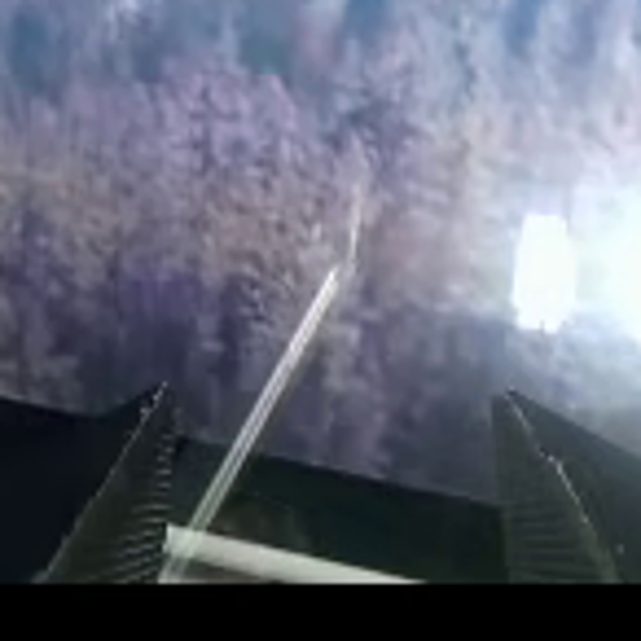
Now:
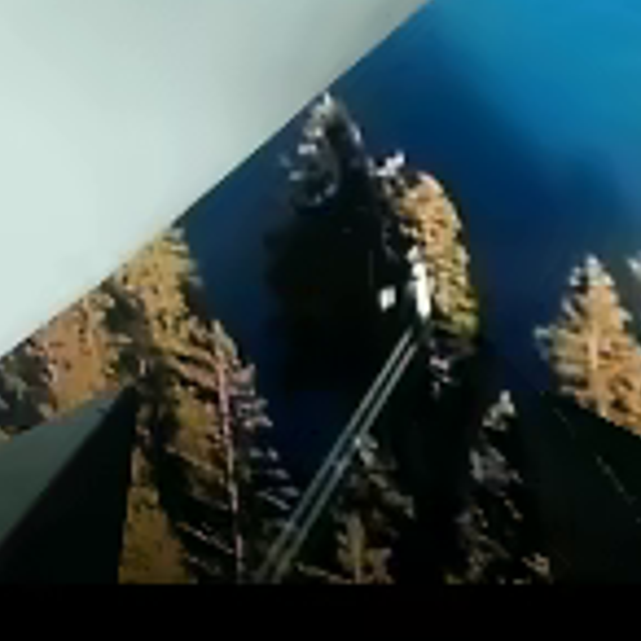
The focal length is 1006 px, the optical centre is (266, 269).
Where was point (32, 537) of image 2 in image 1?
on the gripper
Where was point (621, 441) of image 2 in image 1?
on the gripper
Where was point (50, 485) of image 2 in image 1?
on the gripper
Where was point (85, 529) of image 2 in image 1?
on the gripper
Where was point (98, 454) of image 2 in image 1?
on the gripper
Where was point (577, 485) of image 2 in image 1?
on the gripper
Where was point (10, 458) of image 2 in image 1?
on the gripper
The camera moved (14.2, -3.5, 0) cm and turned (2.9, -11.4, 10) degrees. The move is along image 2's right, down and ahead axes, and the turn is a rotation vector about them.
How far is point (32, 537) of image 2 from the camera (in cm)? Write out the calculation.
In image 1: it moves with the camera, so can't triangulate
Depth ≈ 13.1 cm
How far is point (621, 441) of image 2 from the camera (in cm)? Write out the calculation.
In image 1: it moves with the camera, so can't triangulate
Depth ≈ 14.7 cm
